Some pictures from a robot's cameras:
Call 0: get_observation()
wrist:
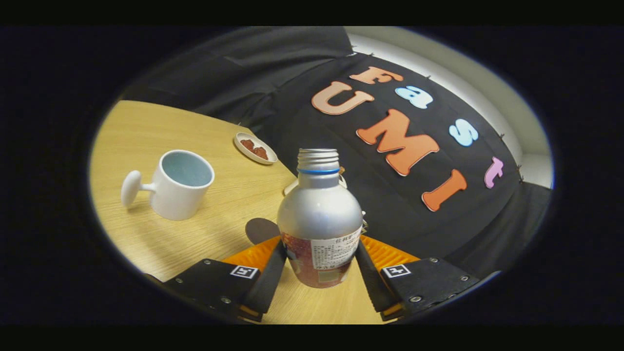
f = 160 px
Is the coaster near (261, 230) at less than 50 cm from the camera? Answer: Yes.
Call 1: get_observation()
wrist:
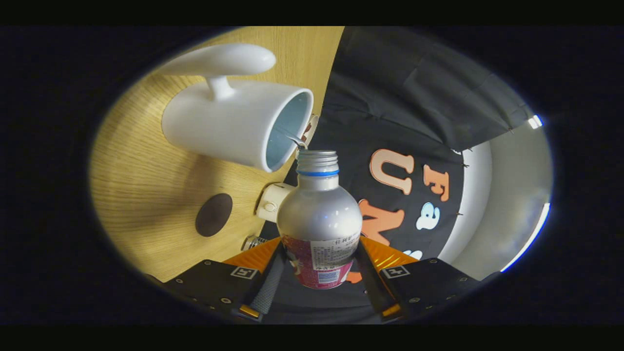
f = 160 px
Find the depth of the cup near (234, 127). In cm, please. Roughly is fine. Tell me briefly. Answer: The cup near (234, 127) sits 6 cm from the camera.
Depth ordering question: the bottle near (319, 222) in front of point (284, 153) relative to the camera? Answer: Yes.
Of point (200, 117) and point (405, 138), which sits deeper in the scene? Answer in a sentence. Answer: Between point (200, 117) and point (405, 138), the greater distance from the camera belongs to point (405, 138).
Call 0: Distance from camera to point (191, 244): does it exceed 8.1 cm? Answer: Yes.
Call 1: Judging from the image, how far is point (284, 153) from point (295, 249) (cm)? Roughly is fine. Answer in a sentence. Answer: A string stretched from point (284, 153) to point (295, 249) would measure 8 cm.
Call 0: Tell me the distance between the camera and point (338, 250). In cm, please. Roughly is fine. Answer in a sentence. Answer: By my estimate, point (338, 250) is 10 cm from the camera.
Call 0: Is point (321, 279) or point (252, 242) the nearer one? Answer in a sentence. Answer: When point (321, 279) and point (252, 242) are compared by distance to the camera, the closer is point (321, 279).
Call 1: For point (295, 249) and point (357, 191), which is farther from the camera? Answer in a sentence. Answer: Seen from the camera, of point (295, 249) and point (357, 191) the further one is point (357, 191).
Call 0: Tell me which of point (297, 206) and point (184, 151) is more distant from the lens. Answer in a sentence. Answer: Of point (297, 206) and point (184, 151), the more distant from the viewpoint is point (184, 151).
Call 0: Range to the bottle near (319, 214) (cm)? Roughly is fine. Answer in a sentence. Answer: The camera is separated from the bottle near (319, 214) by 10 cm.
